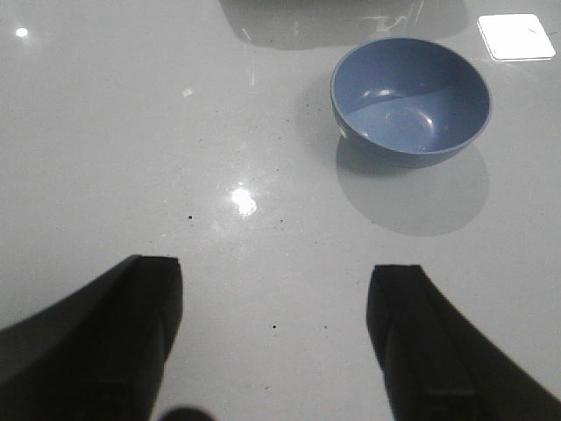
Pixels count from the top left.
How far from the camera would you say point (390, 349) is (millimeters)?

Depth: 90 mm.

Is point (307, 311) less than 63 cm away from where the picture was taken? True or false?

True

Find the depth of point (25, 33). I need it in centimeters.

The depth is 49 cm.

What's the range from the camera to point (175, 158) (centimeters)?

Close to 40 cm.

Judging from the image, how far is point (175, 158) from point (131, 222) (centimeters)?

Around 7 cm.

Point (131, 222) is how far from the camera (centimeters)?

It's roughly 36 cm from the lens.

